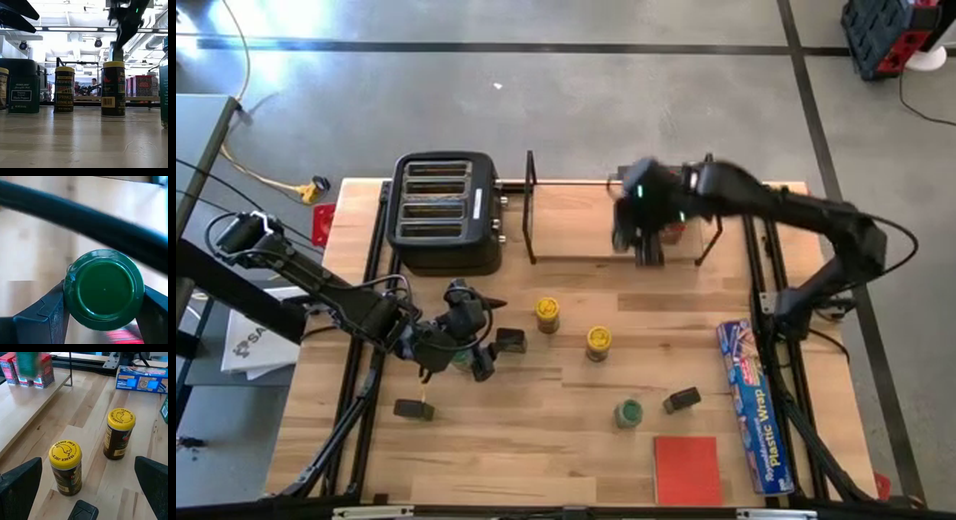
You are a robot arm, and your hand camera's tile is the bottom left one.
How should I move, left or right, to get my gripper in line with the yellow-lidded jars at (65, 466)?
left
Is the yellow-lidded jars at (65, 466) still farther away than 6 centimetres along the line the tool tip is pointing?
yes
